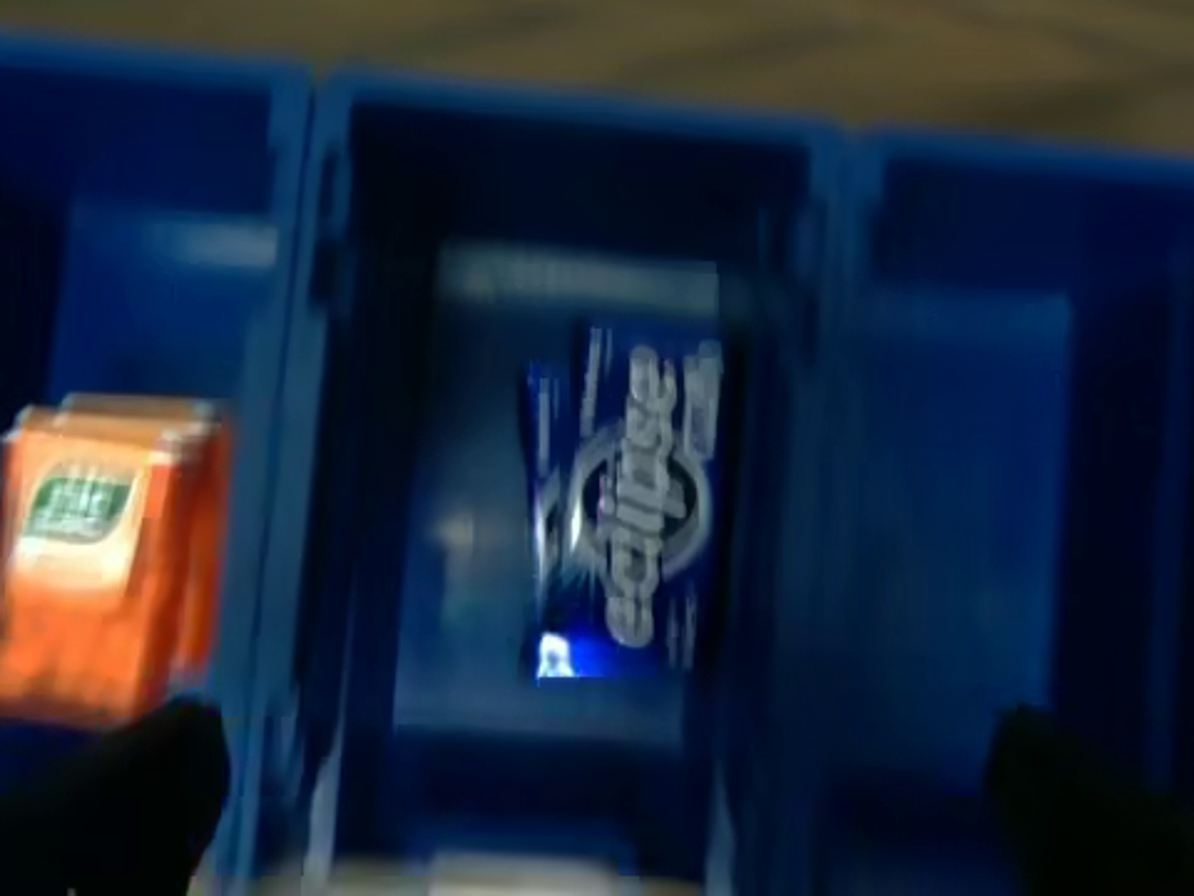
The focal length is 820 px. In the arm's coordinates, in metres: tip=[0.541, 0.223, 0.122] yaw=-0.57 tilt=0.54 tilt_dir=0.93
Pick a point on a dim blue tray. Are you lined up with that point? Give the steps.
Dim blue tray: pixel (832, 374)
Going straight down, the gripper lands at: (604, 612)
Gap right in the image ~ 0.039 m
Gap up in the image ~ 0.048 m
Image right, in the arm's axes = (cos(yaw), sin(yaw)) = (cos(-0.57), sin(-0.57)) = (0.842, -0.540)
Image up, in the arm's axes = (-sin(yaw), cos(yaw)) = (0.540, 0.842)
Move = gap right * image right + gap up * image up = 0.039 * (0.842, -0.540) + 0.048 * (0.540, 0.842) = (0.059, 0.019) m
New position = tip + move = (0.541, 0.223) + (0.059, 0.019) = (0.600, 0.242) m
Length of the move = sqrt(0.059**2 + 0.019**2) = 0.062 m
Lined up (within 0.02 m)? 0.062 >= 0.02, so no
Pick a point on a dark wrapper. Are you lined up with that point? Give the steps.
Dark wrapper: pixel (625, 501)
Going straight down, the gripper lands at: (604, 612)
Gap right in the image ~ 0.004 m
Gap up in the image ~ 0.024 m
Image right, in the arm's axes = (cos(yaw), sin(yaw)) = (cos(-0.57), sin(-0.57)) = (0.842, -0.540)
Image up, in the arm's axes = (-sin(yaw), cos(yaw)) = (0.540, 0.842)
Move = gap right * image right + gap up * image up = 0.004 * (0.842, -0.540) + 0.024 * (0.540, 0.842) = (0.016, 0.018) m
New position = tip + move = (0.541, 0.223) + (0.016, 0.018) = (0.557, 0.241) m
Length of the move = sqrt(0.016**2 + 0.018**2) = 0.024 m
Lined up (within 0.02 m)? 0.024 >= 0.02, so no
